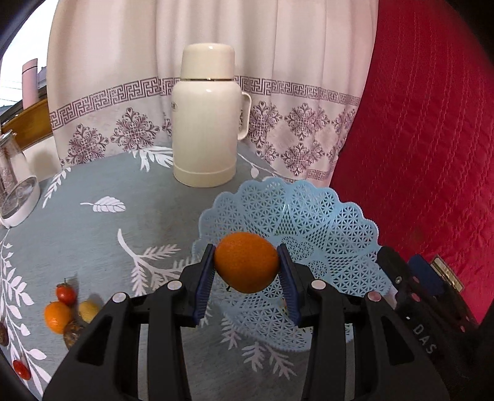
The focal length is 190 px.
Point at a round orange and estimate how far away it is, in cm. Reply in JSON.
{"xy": [246, 265], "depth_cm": 9.7}
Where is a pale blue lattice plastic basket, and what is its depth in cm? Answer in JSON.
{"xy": [324, 222], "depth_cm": 25.1}
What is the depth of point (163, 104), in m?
0.422
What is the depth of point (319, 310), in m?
0.063
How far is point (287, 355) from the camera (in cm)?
13.2
